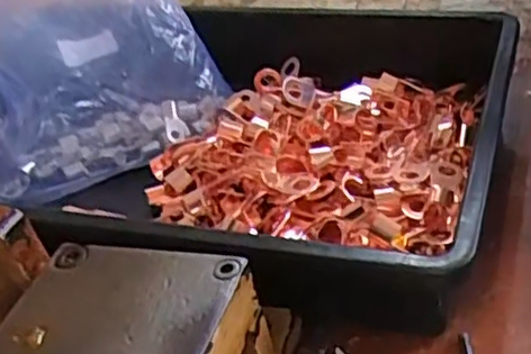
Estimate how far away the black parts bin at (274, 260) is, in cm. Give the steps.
Edge pixels: (29, 214), (485, 214)
Real size: about 27.9 cm
Apparent size = 485 - 29 = 456 px
Focal length: about 710 px
Depth = focal length * real size / apparent size = 710 * 27.9 / 456 = 43.4 cm
